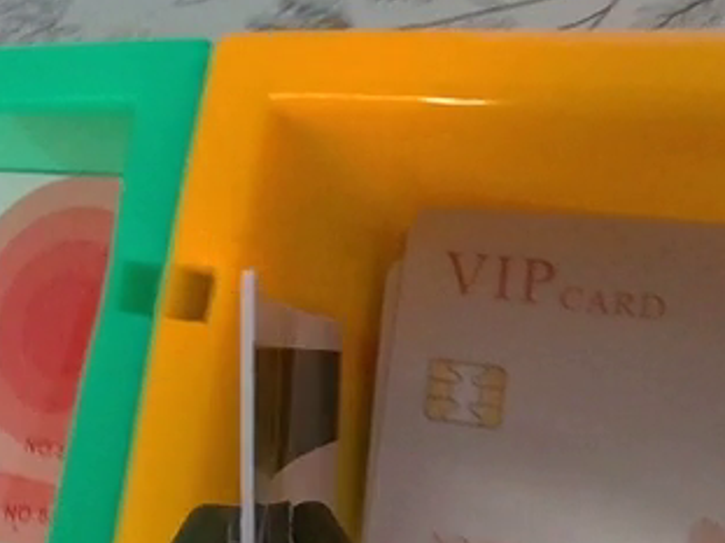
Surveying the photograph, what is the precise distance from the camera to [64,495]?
0.13 meters

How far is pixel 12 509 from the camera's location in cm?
16.9

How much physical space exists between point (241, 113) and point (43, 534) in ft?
0.28

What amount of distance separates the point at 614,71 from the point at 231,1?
0.14 m

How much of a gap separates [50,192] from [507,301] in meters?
0.08

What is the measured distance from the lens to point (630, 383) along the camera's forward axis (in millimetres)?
138

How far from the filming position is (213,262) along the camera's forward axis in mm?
123

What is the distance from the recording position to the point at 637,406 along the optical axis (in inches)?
5.42

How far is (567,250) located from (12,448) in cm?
9.9

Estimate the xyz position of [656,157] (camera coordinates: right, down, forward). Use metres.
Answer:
(0.034, -0.014, 0.120)

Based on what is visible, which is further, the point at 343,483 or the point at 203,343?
the point at 343,483

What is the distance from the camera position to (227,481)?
12.2cm

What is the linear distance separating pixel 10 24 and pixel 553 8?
14.1 centimetres

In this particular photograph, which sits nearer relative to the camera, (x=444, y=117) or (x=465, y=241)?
(x=444, y=117)

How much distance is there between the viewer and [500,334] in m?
0.14

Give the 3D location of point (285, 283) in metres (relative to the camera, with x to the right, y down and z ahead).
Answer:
(-0.010, 0.001, 0.131)

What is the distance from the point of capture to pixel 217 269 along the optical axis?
12.2 cm

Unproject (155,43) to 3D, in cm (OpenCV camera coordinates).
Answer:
(-3.0, -3.2, 13.8)

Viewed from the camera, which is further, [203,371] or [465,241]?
[465,241]

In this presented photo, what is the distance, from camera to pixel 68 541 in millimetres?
125

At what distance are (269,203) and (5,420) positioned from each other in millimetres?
77
